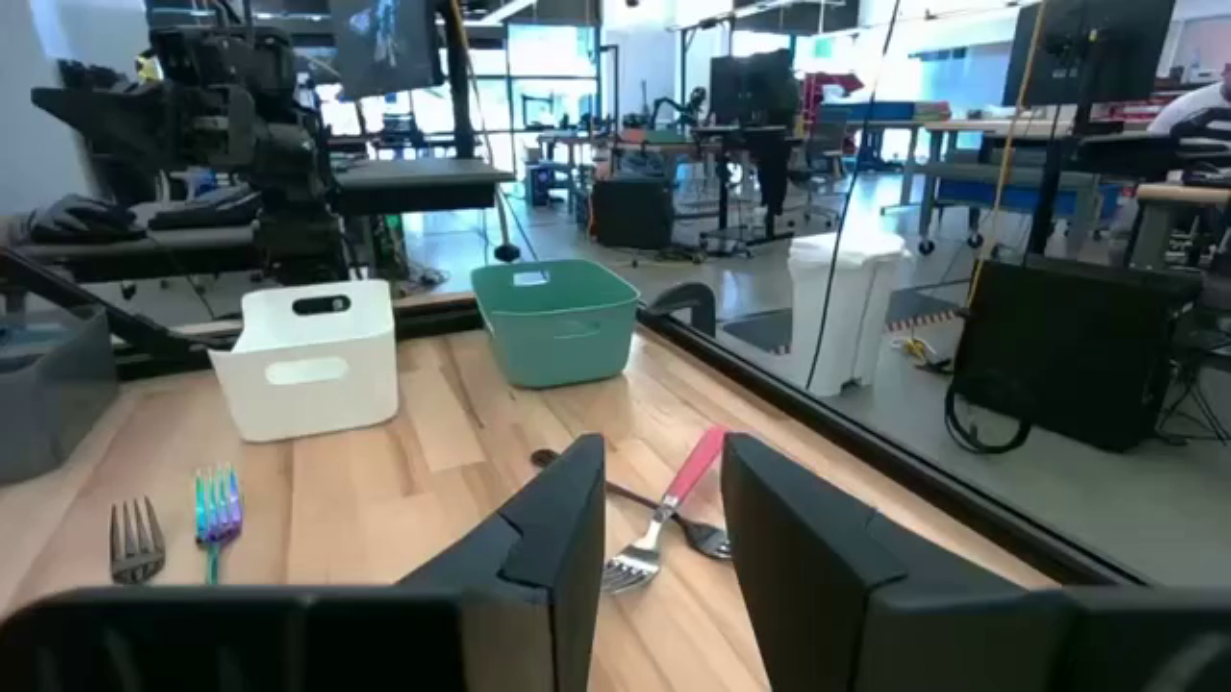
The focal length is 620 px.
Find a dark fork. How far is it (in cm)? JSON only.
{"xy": [139, 550], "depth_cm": 37.1}
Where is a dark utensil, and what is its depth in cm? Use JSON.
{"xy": [706, 539], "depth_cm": 37.4}
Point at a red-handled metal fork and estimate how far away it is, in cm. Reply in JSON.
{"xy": [635, 566], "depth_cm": 35.4}
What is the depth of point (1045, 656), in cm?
3.8
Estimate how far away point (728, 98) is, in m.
4.432
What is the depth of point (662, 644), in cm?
30.3
